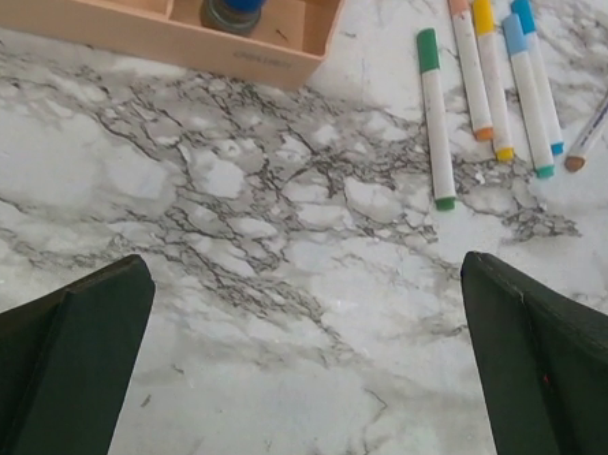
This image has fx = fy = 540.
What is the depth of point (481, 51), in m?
0.378
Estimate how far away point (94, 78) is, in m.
0.277
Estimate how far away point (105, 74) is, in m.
0.279
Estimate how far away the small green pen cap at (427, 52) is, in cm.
36.9
